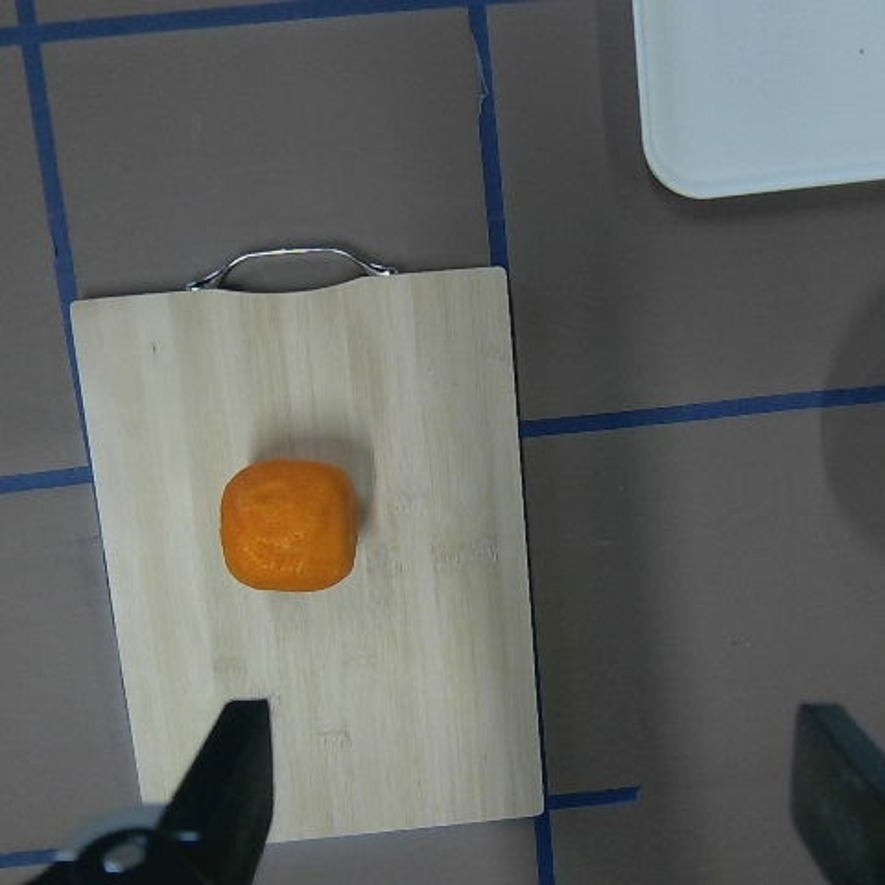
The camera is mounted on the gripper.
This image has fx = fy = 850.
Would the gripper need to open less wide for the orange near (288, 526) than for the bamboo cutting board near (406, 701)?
yes
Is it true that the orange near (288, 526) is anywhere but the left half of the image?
no
